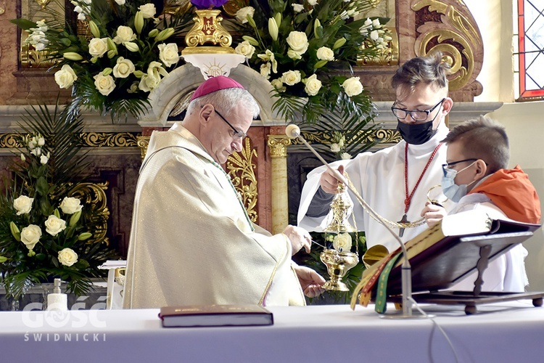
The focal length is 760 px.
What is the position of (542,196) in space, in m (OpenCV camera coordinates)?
(2.33, 0.13, 6.52)

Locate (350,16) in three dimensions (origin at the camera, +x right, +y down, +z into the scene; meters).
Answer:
(0.59, -1.24, 5.67)

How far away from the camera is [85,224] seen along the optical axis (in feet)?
18.4

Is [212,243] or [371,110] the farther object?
[371,110]

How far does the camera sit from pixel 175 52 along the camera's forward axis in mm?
5379

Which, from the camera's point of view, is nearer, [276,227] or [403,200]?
[403,200]

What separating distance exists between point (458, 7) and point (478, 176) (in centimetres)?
341

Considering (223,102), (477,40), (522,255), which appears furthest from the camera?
(477,40)

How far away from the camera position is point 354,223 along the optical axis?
4418 millimetres

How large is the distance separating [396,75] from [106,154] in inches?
106

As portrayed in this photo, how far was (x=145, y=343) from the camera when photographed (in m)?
2.02

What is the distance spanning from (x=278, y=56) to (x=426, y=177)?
1630mm

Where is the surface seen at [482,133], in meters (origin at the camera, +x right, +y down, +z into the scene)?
(0.94, -0.22, 3.38)

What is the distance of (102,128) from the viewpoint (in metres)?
5.93

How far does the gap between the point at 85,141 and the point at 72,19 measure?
3.30ft

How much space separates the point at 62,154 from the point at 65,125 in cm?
22

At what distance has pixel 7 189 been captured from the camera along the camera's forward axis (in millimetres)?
5789

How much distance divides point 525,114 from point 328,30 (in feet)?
7.40

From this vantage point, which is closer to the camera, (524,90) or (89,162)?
(89,162)

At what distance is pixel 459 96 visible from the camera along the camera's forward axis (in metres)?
6.26

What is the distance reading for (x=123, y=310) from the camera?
97.9 inches

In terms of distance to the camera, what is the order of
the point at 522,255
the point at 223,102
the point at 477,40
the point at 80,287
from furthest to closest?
the point at 477,40
the point at 80,287
the point at 223,102
the point at 522,255

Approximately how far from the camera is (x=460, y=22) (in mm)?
6305
